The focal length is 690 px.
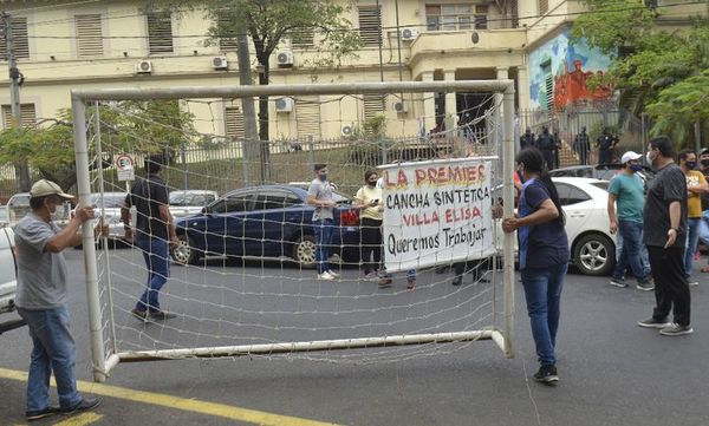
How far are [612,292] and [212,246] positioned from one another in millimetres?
5989

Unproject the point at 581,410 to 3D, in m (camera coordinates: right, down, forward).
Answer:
(1.53, 1.33, 4.65)

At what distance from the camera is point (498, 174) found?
5.76 metres

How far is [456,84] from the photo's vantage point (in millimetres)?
5176

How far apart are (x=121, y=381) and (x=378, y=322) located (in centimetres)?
267

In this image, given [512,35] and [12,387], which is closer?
[12,387]

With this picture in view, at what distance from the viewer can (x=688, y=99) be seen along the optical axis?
14.5m

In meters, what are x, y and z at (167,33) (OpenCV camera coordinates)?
(-9.23, -8.85, 34.06)

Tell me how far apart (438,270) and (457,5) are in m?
29.3

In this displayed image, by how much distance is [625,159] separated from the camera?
8469mm

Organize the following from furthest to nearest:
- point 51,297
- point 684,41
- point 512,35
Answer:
point 512,35 > point 684,41 > point 51,297

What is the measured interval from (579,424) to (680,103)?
13.0m

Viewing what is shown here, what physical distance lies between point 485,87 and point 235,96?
73.9 inches

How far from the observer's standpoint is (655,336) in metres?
6.40

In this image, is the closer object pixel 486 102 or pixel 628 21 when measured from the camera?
pixel 486 102

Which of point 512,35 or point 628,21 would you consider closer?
point 628,21

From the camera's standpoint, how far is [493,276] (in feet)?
18.8

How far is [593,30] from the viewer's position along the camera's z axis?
21156mm

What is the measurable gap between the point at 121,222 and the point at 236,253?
3.40 meters

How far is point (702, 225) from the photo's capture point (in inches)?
385

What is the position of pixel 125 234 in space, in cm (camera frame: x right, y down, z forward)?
(-220, 21, 666)

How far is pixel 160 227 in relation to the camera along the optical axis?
24.3 ft

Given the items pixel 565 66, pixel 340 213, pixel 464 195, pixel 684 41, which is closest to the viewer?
pixel 464 195
